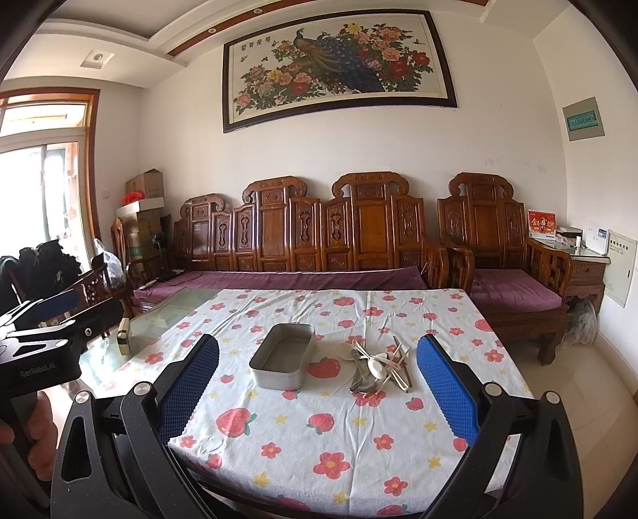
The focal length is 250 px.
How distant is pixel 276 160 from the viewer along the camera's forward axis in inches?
66.80

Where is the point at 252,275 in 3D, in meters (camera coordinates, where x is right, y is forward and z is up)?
(-0.460, 1.698, -0.041)

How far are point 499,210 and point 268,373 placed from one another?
170.3 centimetres

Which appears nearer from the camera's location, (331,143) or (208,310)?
(208,310)

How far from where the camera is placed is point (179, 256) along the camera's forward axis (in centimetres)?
201.9

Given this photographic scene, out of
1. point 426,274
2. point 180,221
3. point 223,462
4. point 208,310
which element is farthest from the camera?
point 180,221

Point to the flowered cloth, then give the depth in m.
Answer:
(319,430), 0.380 m

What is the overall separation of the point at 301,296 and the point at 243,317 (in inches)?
9.95

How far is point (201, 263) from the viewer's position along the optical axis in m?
1.949

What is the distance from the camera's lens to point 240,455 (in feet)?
1.056

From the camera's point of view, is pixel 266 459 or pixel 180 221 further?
pixel 180 221

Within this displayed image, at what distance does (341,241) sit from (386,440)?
4.539 ft

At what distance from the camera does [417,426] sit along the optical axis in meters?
0.355

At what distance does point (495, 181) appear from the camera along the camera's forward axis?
4.239 ft

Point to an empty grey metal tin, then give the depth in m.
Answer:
(284, 358), 0.607 m

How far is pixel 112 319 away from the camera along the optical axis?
12.0 cm

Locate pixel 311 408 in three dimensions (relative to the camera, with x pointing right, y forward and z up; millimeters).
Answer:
(-13, 438, -278)

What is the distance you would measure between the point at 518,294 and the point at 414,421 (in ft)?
3.244

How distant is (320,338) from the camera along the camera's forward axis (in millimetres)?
691

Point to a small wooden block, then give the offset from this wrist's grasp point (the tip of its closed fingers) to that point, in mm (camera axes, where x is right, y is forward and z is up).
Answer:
(124, 331), offset (-653, 492, -173)
